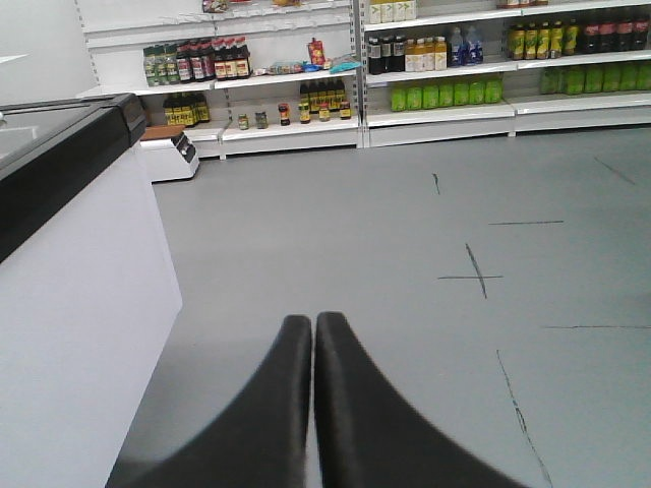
Would you say the point at (281,176) is behind the white counter at (62,305), depth-wise, from the camera's view?
yep
the point at (94,385) vs the point at (590,217), which is further away
the point at (590,217)
What depth does the camera see the point at (412,200) at?
about 2.47 metres
Tell me how far into the scene the point at (532,58) sits, measured from the camera.
about 3.13 metres
Has the point at (366,141) got more than 6.6 metres of space between it and the camera?
nope
Can you tell how far the point at (608,399) is from the camera?
about 1.34 metres
